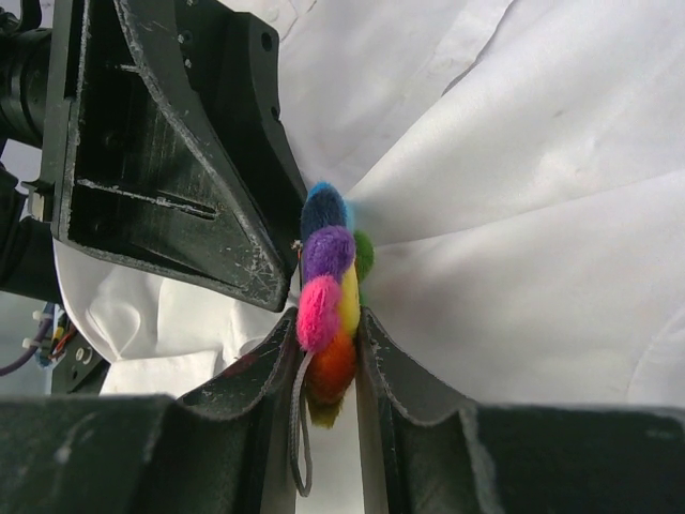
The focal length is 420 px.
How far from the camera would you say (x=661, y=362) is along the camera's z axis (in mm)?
115

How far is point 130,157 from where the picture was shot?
0.146m

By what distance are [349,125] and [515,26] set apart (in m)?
0.091

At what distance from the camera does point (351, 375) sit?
114 mm

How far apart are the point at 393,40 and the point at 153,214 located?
16.9 cm

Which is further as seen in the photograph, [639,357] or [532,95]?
[532,95]

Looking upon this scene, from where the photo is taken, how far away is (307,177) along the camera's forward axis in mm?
223

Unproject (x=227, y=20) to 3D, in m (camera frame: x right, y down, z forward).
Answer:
(-0.047, -0.097, 0.169)

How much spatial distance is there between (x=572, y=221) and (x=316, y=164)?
0.427 ft

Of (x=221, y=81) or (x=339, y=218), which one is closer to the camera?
(x=339, y=218)

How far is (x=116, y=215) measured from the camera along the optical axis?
15.1 centimetres

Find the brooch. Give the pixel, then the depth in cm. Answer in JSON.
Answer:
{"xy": [328, 287], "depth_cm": 10.4}

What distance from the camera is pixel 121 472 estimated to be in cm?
3.2

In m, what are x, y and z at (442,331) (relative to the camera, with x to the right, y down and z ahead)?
(0.037, 0.026, 0.153)

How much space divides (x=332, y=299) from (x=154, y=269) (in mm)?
74

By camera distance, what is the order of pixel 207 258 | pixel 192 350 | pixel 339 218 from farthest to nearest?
pixel 192 350
pixel 207 258
pixel 339 218

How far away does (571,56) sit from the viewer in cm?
16.4

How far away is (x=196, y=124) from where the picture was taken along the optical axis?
0.133m
